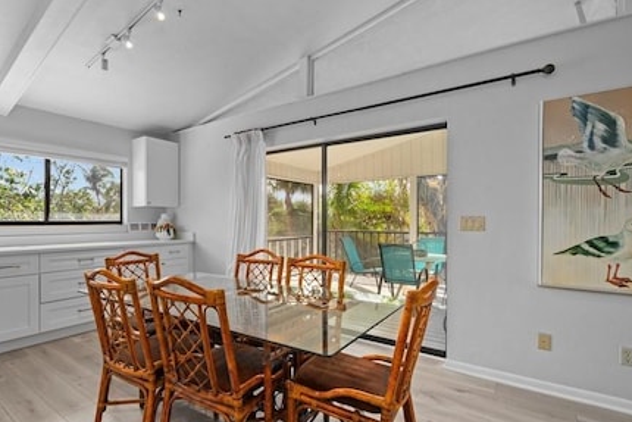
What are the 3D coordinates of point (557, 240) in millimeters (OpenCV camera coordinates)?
(1564, 200, 2600)

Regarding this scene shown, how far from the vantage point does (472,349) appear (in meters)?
2.87

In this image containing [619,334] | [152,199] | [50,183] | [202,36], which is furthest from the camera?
[152,199]

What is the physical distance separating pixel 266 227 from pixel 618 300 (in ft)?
9.27

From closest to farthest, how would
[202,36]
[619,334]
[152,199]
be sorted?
[619,334], [202,36], [152,199]

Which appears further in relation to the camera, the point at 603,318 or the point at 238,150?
the point at 238,150

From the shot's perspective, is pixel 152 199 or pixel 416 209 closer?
pixel 416 209

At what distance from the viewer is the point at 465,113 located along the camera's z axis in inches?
115

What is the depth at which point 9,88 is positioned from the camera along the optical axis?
109 inches

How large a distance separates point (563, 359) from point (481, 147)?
154 cm

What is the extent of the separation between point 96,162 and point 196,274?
1.87 m

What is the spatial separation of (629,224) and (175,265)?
412 cm

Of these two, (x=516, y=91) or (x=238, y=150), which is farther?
(x=238, y=150)

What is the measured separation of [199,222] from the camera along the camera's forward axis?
4490 millimetres

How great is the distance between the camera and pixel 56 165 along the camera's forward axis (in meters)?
3.69

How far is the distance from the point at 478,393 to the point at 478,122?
192cm

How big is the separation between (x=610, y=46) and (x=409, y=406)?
2487 millimetres

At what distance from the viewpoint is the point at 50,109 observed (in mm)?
3550

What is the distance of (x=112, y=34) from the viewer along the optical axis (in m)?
2.69

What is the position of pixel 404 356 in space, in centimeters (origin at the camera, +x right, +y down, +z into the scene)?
(34, 59, 149)

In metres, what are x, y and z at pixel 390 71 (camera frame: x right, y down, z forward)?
(0.61, -1.22, 3.26)

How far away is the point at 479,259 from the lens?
2.86 m

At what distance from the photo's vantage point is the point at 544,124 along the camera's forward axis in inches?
104
